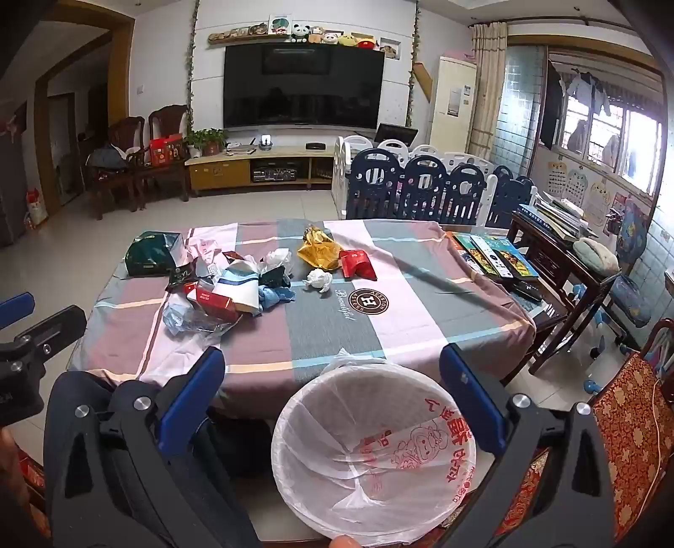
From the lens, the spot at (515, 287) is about 58 centimetres away.
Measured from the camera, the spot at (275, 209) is 209 centimetres away.
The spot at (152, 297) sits 48 centimetres from the camera.
